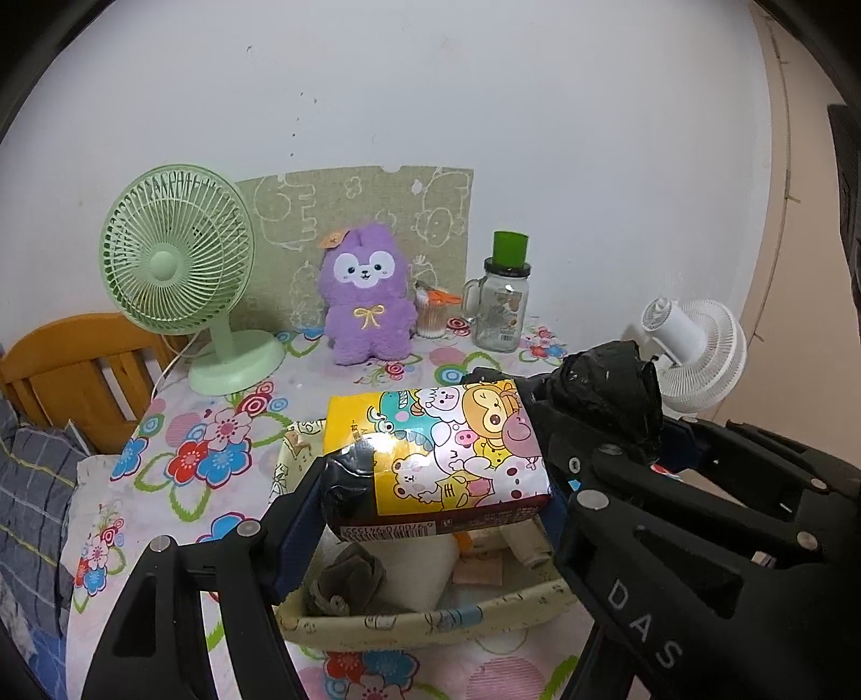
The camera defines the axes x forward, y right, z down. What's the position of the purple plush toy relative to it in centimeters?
(46.0, -10.3, -14.6)
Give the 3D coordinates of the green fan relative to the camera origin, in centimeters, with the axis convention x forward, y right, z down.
(25.2, -27.4, -14.9)
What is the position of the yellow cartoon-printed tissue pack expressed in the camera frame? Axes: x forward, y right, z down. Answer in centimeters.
(10.3, -0.5, 2.8)
